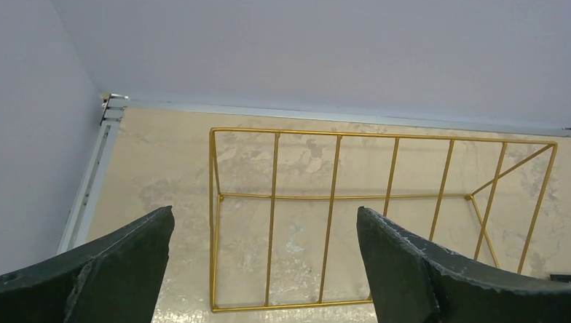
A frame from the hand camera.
**Question:** I'm checking: pixel (522, 278) further than 10 centimetres from the camera?
(A) No
(B) Yes
**Answer:** A

**Question:** I'm checking: pixel (267, 171) further than 130 centimetres from the camera?
(A) Yes
(B) No
**Answer:** B

**Question:** I'm checking: pixel (319, 147) further than 140 centimetres from the camera?
(A) Yes
(B) No
**Answer:** B

**Question:** I'm checking: pixel (480, 27) further than 20 centimetres from the camera?
(A) Yes
(B) No
**Answer:** A

